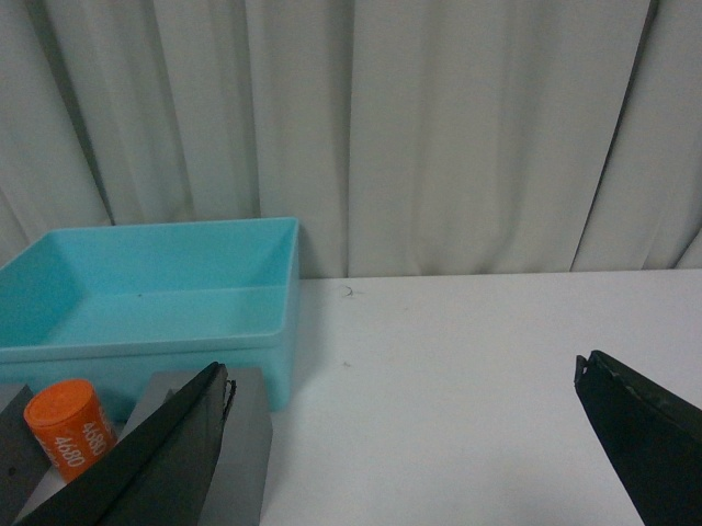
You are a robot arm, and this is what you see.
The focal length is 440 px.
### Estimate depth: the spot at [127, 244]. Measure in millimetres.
565 millimetres or so.

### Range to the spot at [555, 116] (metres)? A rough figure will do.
That's 0.50 metres.

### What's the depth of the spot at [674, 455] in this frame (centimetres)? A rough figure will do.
I'd say 7 centimetres.

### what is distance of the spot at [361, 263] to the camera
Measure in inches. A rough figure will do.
That's 24 inches.

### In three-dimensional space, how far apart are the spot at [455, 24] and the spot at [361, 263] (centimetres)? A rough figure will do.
roughly 31 centimetres

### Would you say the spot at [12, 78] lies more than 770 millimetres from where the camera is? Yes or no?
no

